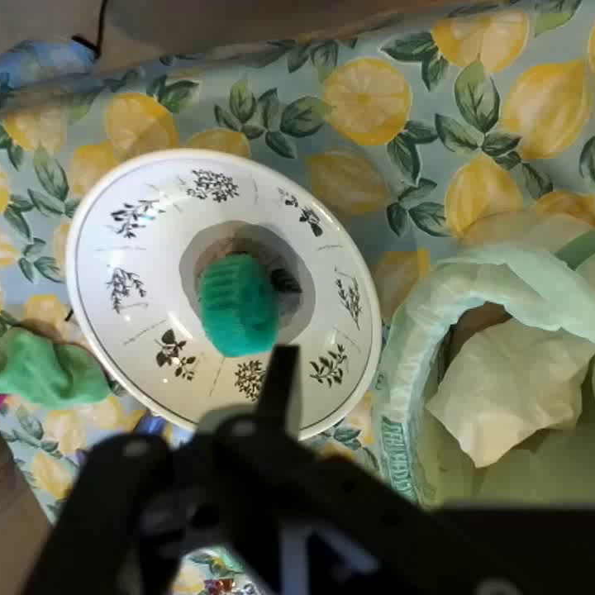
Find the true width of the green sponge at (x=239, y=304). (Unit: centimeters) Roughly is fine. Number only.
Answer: 7
